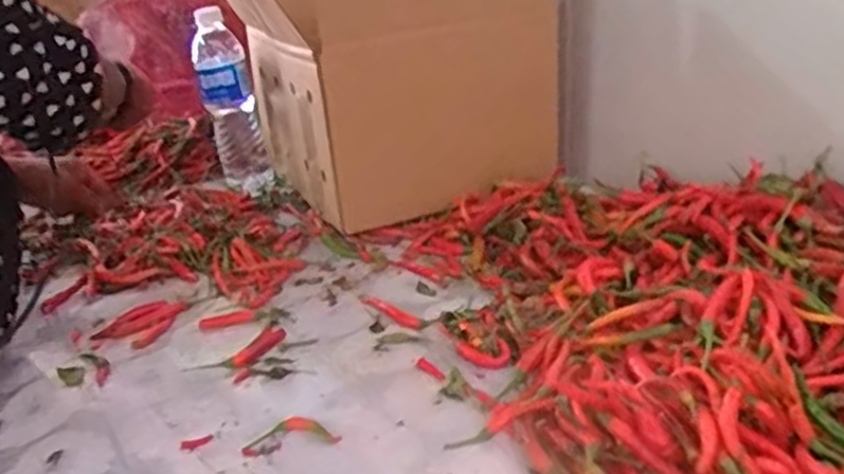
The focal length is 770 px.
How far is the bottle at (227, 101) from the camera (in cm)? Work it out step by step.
Endpoints: (204, 6), (255, 197)
Real span ≈ 24.3 cm
Apparent span = √((255 - 204)² + (197 - 6)²) = 198 px
Distance from the camera = focal length · real span / apparent span = 770 · 24.3 / 198 = 94.5 cm
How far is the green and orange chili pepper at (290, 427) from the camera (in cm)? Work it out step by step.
Endpoints: (241, 450), (339, 437)
Real span ≈ 6.8 cm
Apparent span = √((339 - 241)² + (450 - 437)²) = 99 px
Distance from the camera = focal length · real span / apparent span = 770 · 6.8 / 99 = 52.9 cm
